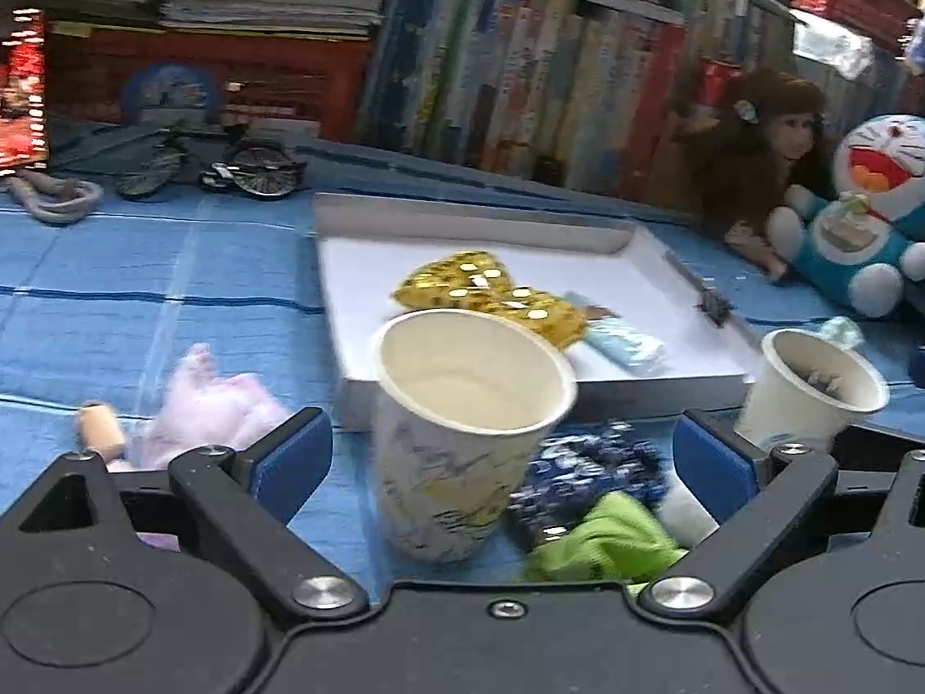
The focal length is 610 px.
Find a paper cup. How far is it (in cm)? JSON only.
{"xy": [471, 389], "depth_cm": 26.1}
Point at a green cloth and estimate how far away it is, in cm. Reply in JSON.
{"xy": [617, 540], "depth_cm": 21.0}
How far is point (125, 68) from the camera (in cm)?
49.5
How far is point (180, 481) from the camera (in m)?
0.081
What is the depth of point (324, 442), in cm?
12.7
